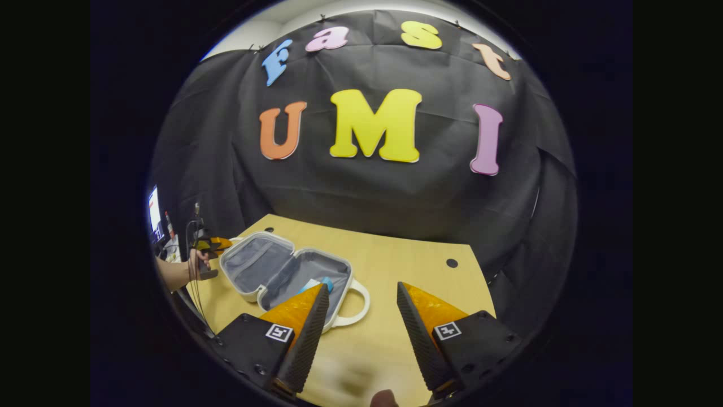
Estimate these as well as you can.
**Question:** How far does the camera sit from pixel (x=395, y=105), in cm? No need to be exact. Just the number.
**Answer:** 61

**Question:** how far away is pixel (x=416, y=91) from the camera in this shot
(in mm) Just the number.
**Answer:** 558

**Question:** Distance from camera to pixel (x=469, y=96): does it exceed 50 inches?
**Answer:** no

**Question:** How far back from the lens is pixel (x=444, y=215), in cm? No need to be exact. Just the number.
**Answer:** 78

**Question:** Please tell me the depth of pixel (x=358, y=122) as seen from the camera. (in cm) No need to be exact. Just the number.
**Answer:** 69

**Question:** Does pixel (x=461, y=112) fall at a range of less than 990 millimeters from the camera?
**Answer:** yes

